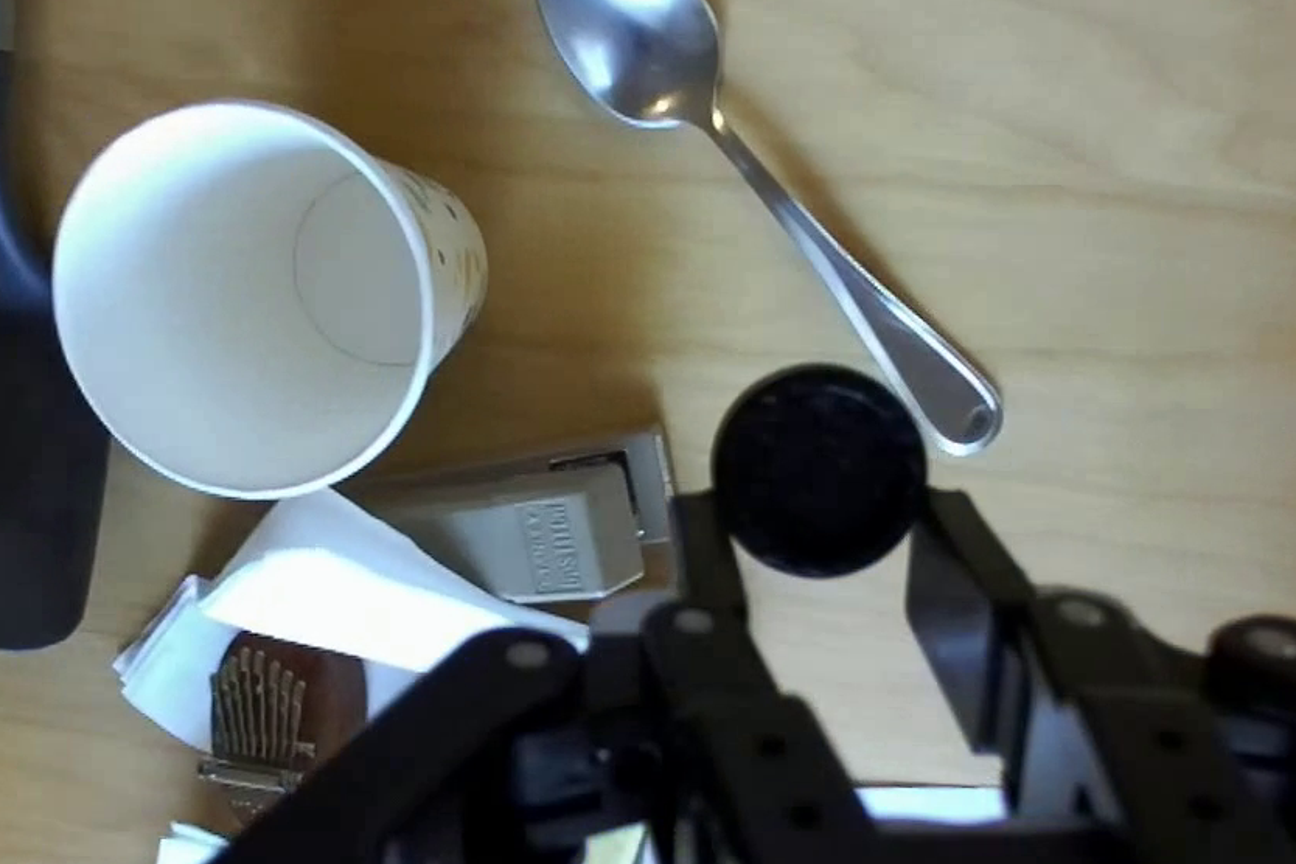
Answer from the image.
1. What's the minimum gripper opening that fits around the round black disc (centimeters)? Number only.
3.1
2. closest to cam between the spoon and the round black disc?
round black disc
